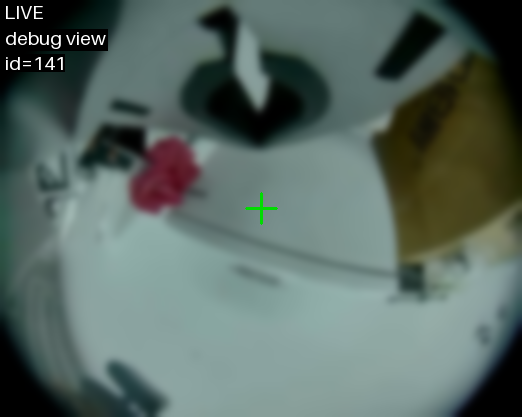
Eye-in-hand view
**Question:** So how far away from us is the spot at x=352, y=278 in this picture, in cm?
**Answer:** 10.0 cm from the camera.

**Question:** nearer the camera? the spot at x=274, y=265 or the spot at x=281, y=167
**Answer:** the spot at x=274, y=265

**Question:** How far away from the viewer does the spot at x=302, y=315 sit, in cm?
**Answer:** About 25.9 cm.

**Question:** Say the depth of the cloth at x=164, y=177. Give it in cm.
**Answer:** Around 15.4 cm.

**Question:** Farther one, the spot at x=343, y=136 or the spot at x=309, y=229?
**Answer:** That's the spot at x=343, y=136.

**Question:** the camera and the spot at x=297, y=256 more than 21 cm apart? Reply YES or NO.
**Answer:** NO

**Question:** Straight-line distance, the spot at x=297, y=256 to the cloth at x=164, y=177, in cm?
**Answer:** Estimated: 20.9 cm.

